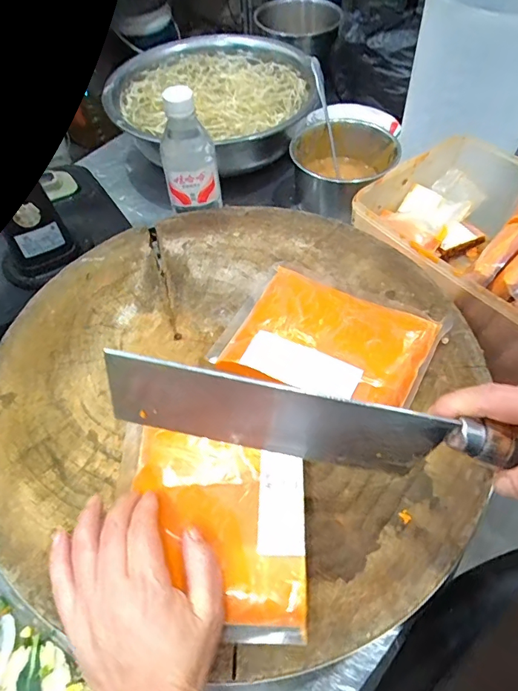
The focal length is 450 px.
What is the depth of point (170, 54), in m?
0.716
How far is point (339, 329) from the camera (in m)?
0.411
